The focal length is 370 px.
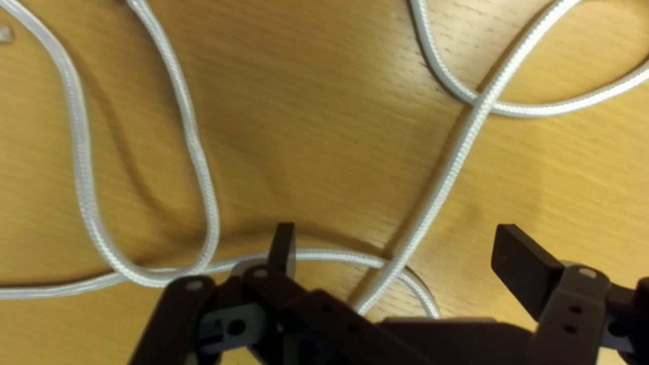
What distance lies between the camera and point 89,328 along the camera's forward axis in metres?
0.211

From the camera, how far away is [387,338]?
0.256 ft

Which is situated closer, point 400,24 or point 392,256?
point 400,24

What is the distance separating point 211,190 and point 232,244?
31mm

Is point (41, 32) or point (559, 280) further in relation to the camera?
point (41, 32)

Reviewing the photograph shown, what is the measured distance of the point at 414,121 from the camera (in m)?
0.178

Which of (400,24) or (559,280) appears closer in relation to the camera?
(559,280)

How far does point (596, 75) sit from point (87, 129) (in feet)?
0.793

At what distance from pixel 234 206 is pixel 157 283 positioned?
56 millimetres

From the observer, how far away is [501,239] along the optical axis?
0.154 m

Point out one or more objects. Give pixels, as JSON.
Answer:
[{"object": "rope", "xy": [448, 167]}]

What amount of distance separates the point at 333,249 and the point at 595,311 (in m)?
0.120

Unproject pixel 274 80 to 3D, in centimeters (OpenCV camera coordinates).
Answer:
(-2.4, -4.9, 17.7)

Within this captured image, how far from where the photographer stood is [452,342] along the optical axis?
3.48 inches

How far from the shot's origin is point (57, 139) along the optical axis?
0.618 ft

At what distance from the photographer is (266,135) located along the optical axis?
18.3 centimetres

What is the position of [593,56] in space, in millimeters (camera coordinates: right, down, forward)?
(121, -58, 168)

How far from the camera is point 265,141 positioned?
0.183m
